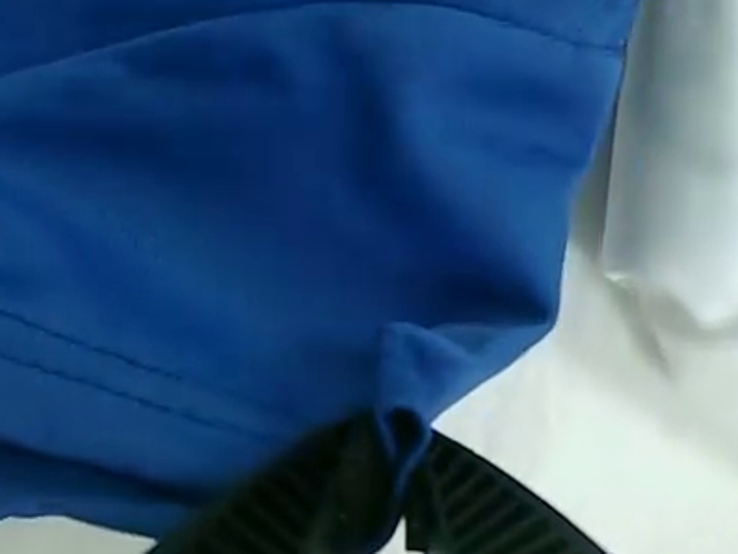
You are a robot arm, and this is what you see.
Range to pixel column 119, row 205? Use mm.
Maybe 145 millimeters.
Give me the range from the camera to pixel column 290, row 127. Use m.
Roughly 0.141 meters from the viewpoint.
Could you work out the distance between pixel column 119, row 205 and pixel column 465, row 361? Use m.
The distance is about 0.063 meters.
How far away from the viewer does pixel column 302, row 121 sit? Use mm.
Roughly 140 millimeters.
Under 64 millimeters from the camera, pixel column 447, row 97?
No
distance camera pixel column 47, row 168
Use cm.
About 14.3 centimeters.
